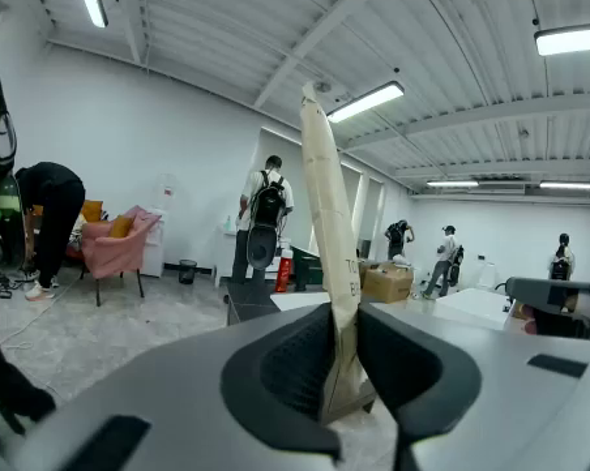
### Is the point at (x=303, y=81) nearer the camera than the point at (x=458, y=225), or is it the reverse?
The point at (x=303, y=81), by the look of it.

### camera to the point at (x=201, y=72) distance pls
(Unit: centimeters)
232 cm.

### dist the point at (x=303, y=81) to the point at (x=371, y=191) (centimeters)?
~324 cm

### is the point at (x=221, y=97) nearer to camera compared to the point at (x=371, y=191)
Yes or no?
yes

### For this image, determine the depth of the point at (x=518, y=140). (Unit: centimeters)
Roughly 148 cm.

